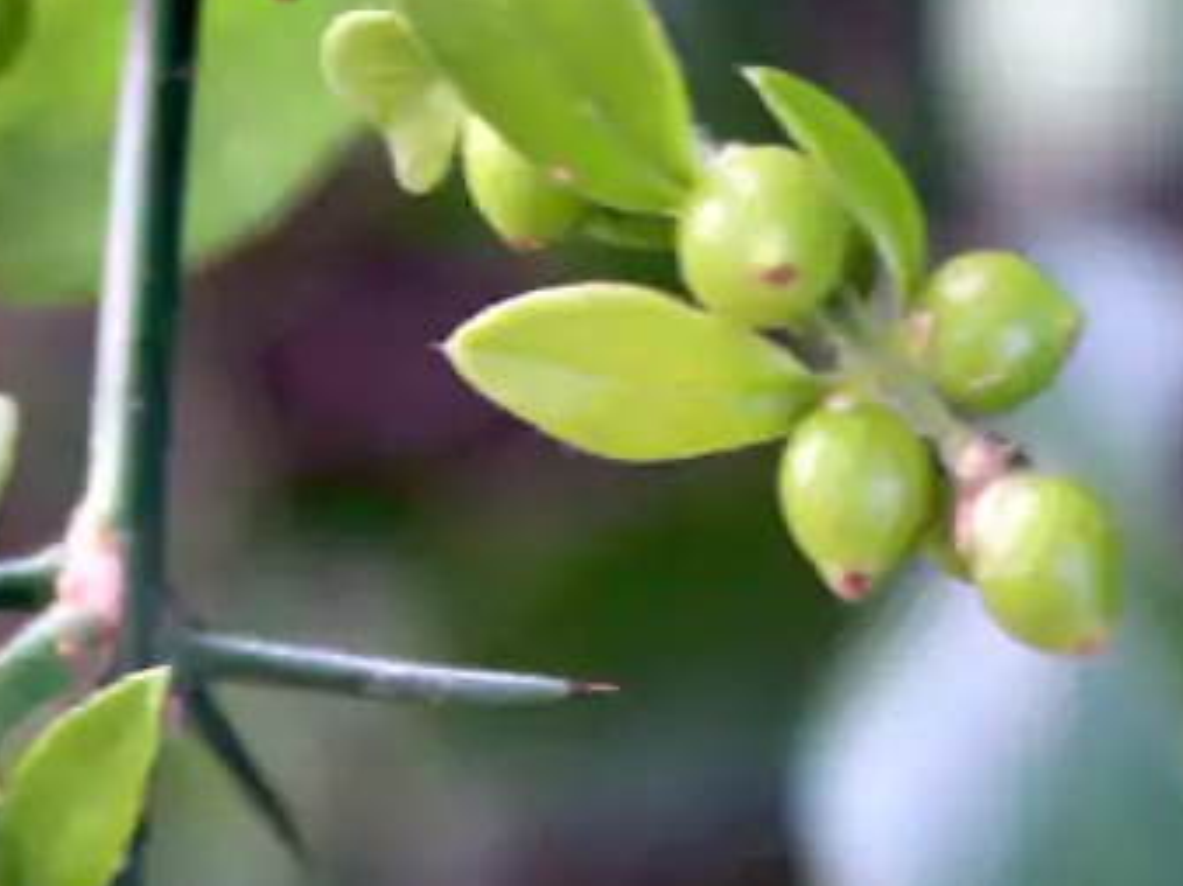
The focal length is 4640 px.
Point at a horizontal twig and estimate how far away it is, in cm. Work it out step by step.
Pixel: (365, 674)
Opposite edges: (180, 656), (610, 691)
Apparent size = √((610 - 180)² + (691 - 656)²) = 431 px
Physical size ≈ 1.3 cm
Distance from the camera = focal length · physical size / apparent size = 4640 · 1.3 / 431 = 14.0 cm
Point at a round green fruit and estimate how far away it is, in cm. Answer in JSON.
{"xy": [855, 492], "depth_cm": 13.1}
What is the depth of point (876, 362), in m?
0.14
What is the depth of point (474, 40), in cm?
13.1
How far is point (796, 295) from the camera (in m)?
0.13
